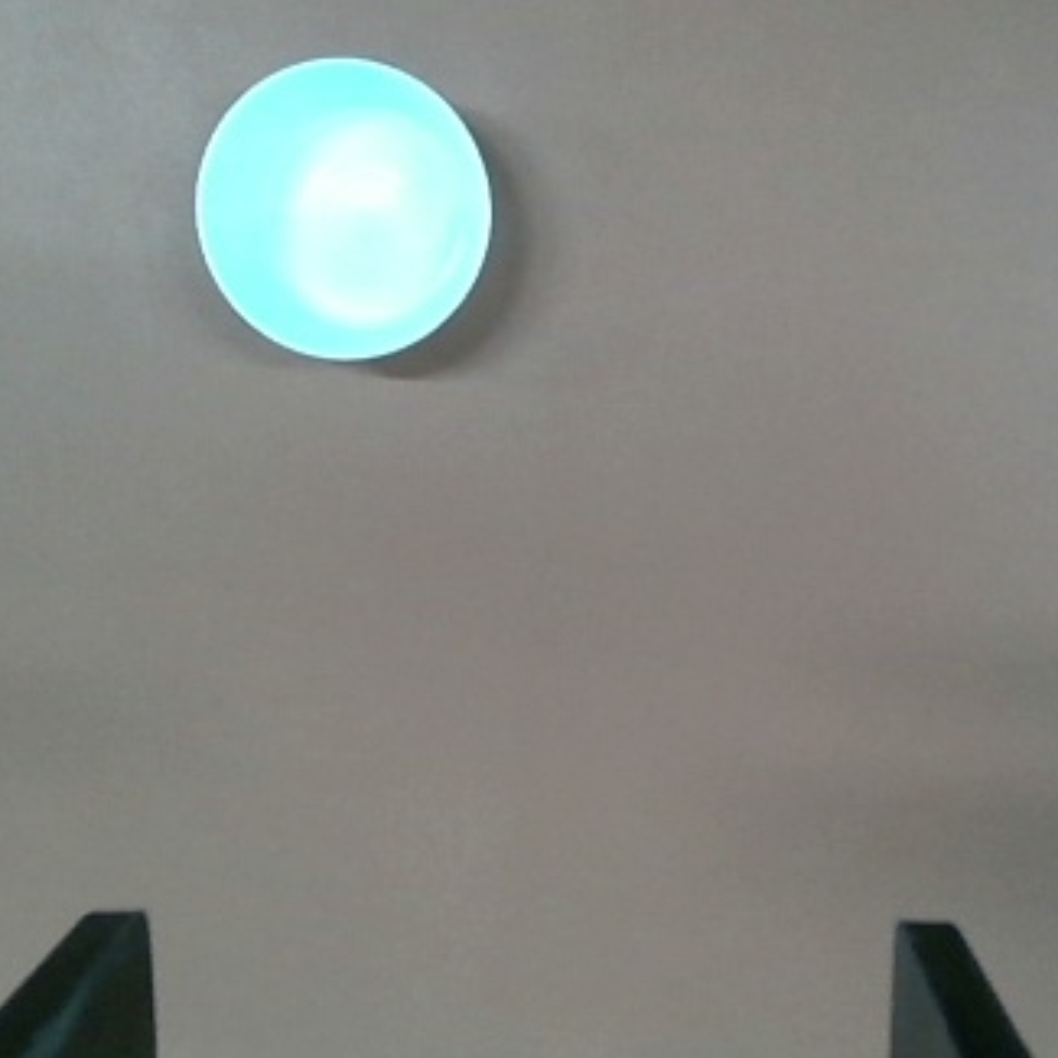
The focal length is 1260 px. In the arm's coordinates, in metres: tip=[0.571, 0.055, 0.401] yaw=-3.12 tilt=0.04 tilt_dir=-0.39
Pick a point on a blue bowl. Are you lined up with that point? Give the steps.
Blue bowl: at (346, 206)
Where the gripper would land: (616, 532)
Offset right in the picture ≈ -0.115 m
Offset up in the picture ≈ 0.145 m
Picture right, in the arm's axes = (cos(yaw), sin(yaw)) = (cos(-3.12), sin(-3.12)) = (-1.000, -0.022)
Picture up, in the arm's axes = (-sin(yaw), cos(yaw)) = (0.022, -1.000)
Move = offset right × picture right + offset up × picture up = -0.115 × (-1.000, -0.022) + 0.145 × (0.022, -1.000) = (0.118, -0.142) m
Goal = tip + move = (0.571, 0.055) + (0.118, -0.142) = (0.689, -0.087) m
Length of the move = √(0.118² + (-0.142)²) = 0.185 m
Lined up (within 0.02 m)? 0.185 ≥ 0.02, so no
